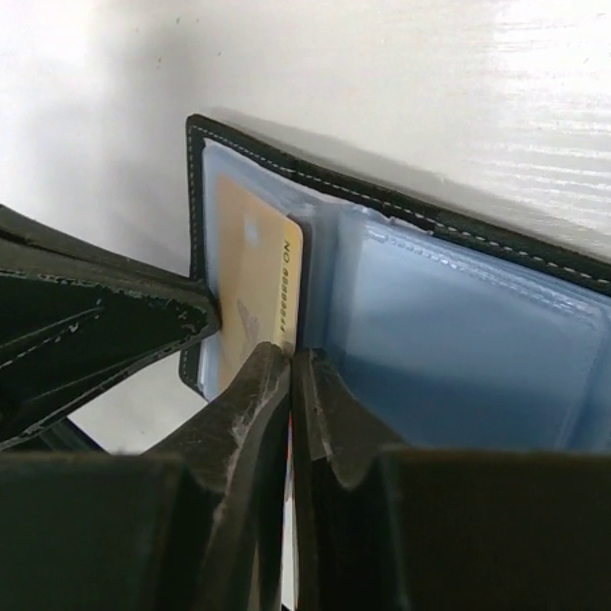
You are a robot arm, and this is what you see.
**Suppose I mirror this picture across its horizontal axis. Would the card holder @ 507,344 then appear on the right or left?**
right

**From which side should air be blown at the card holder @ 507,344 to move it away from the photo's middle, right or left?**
left

